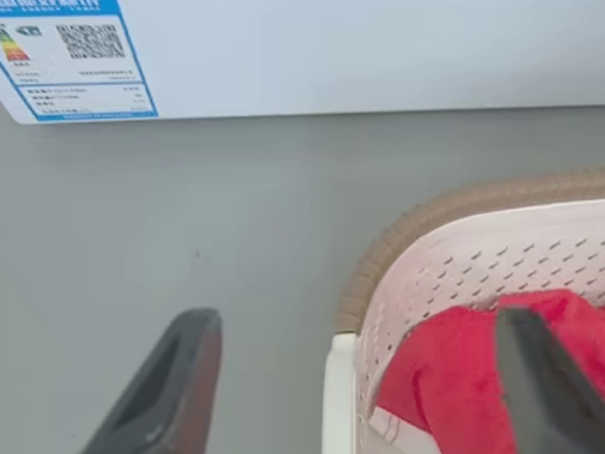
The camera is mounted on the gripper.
The picture puts point (600, 23) at a depth of 12.8 inches.
Measured from the camera, point (454, 134) is 16.6 inches away.
Point (27, 370) sits 15.1 inches from the camera.
In this image, the depth of point (521, 14) is roughly 12.5 inches.
Between point (511, 143) and point (487, 238), the one that comes first in depth is point (487, 238).
Straight-line distance, point (27, 370) to point (487, 238): 10.1 inches.
From where the picture was taken, point (107, 284) is about 15.7 inches away.
